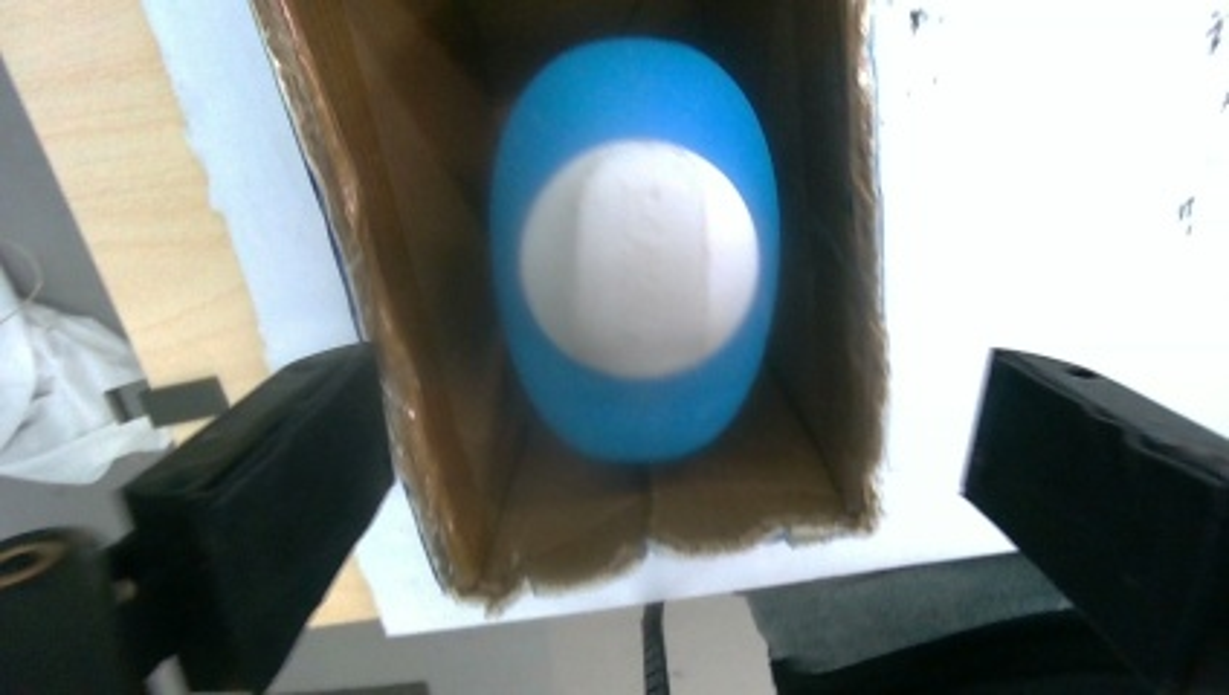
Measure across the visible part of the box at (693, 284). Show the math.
True span ≈ 9.9 cm
Edge pixels: (356, 303), (880, 275)
Apparent span = √((880 - 356)² + (303 - 275)²) = 525 px
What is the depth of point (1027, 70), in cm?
25.1
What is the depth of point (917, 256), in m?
0.27
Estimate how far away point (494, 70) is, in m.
0.25
